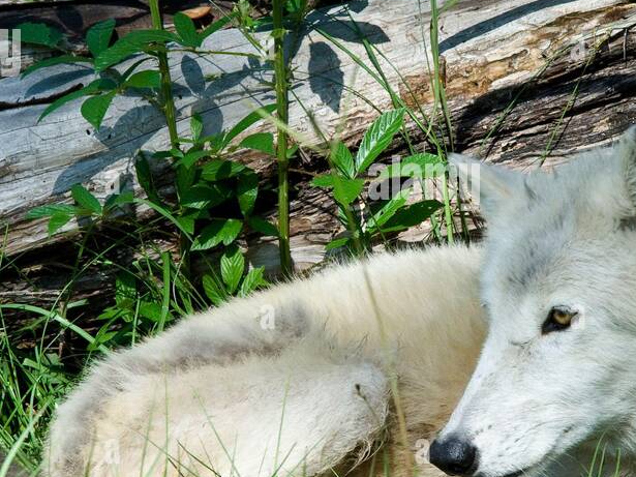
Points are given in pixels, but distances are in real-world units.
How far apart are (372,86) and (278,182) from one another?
51 cm

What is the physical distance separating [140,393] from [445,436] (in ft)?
3.23

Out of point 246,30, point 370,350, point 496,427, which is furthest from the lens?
point 246,30

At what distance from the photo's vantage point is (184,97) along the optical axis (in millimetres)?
4449

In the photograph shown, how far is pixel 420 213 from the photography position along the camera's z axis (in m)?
4.28

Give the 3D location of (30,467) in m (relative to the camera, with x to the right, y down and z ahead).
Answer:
(-0.84, 0.67, 3.58)

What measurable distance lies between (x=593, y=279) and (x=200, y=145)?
161cm

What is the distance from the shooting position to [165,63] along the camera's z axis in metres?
4.17

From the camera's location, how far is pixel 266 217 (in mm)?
4558

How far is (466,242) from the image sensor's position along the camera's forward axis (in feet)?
15.2

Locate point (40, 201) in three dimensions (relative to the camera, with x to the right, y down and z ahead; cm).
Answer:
(-99, -13, 441)

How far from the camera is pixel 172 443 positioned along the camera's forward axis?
11.4 feet

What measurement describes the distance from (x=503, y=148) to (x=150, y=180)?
1332 mm

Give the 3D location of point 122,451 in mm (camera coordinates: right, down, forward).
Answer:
(-554, 607, 3467)

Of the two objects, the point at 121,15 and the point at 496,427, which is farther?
the point at 121,15

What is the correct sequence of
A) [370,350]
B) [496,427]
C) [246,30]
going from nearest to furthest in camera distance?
[496,427]
[370,350]
[246,30]

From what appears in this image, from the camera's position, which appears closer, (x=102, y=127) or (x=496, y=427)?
(x=496, y=427)

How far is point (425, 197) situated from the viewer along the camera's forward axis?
455 centimetres

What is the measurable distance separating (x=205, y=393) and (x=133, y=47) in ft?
3.95

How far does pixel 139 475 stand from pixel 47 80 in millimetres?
1665

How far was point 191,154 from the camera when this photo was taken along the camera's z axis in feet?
13.6

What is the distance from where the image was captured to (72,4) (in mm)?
4587
